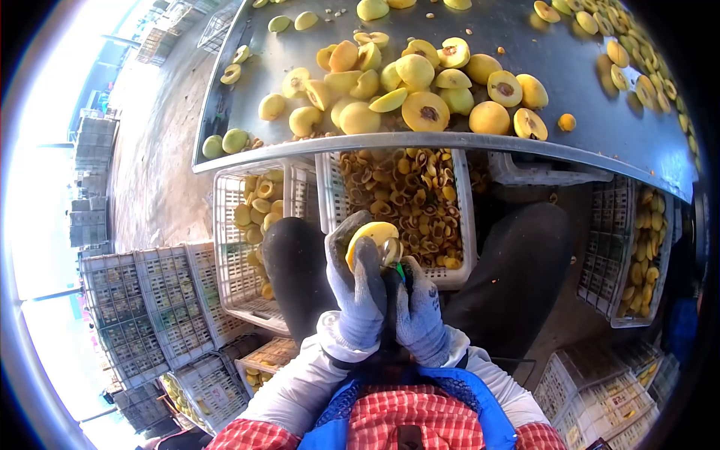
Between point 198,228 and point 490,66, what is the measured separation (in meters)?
1.494

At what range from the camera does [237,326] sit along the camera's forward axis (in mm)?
950

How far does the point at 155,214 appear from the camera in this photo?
56.37 inches

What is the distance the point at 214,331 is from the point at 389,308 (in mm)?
939

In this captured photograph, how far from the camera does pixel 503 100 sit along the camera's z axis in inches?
10.44

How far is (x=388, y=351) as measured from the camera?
0.950ft

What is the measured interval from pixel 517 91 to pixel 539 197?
0.484 meters

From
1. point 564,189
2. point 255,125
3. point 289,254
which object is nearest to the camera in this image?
point 289,254

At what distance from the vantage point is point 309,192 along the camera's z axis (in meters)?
0.708

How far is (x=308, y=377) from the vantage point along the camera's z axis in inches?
10.06

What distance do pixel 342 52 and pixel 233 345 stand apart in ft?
4.049

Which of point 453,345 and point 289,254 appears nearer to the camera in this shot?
point 453,345

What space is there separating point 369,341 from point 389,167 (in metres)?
0.445

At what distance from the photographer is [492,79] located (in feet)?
0.841

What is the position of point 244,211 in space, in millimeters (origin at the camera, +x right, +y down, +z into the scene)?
(-401, -78, 746)

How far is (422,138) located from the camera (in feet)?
0.968

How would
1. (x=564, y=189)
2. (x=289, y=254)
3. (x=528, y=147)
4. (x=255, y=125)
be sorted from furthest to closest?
(x=564, y=189), (x=255, y=125), (x=289, y=254), (x=528, y=147)

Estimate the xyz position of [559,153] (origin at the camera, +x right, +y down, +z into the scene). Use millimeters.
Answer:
(293, -115, 221)

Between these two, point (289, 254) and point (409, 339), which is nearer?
point (409, 339)

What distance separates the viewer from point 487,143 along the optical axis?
0.858 feet

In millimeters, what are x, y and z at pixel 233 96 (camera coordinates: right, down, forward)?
(-350, -387, 496)

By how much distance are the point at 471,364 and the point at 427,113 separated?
0.362 meters
